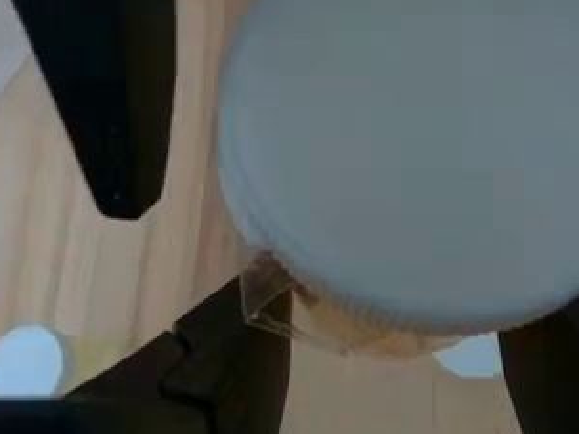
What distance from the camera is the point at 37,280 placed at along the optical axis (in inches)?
11.00

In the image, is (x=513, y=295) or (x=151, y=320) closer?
(x=513, y=295)

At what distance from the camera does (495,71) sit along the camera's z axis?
0.062 meters

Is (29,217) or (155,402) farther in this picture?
(29,217)

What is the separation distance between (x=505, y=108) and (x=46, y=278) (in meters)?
0.254

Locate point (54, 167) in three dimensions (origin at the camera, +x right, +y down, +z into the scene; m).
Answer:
(-0.108, -0.023, 0.295)

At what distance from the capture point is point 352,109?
0.204 feet

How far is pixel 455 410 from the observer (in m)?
0.222

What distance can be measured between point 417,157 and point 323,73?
1.3cm

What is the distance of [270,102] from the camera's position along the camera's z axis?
63 millimetres

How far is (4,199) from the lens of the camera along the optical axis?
0.296 meters

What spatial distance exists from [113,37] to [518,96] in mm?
42

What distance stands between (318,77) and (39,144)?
10.52 inches

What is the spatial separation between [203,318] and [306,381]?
16.6 cm

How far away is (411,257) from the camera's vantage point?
58mm

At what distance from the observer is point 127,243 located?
0.274 meters

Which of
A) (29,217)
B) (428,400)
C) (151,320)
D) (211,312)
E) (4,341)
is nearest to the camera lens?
(211,312)

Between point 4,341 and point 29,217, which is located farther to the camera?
point 29,217

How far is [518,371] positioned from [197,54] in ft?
0.787

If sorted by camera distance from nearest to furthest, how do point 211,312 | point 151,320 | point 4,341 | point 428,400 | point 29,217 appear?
point 211,312, point 4,341, point 428,400, point 151,320, point 29,217

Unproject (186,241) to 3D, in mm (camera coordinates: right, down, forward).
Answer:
(-43, 10, 268)

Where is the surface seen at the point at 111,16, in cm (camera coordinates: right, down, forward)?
(-1.8, -2.0, 6.2)

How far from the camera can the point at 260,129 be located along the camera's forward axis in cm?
6.2
